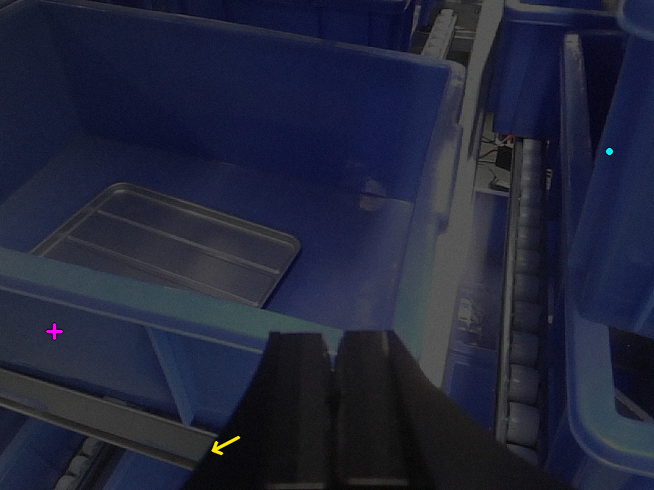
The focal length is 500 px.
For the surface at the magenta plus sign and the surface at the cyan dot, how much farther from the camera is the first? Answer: 3.7 inches
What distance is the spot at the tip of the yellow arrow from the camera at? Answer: 2.9 inches
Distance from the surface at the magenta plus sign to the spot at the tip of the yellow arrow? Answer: 12.1 inches
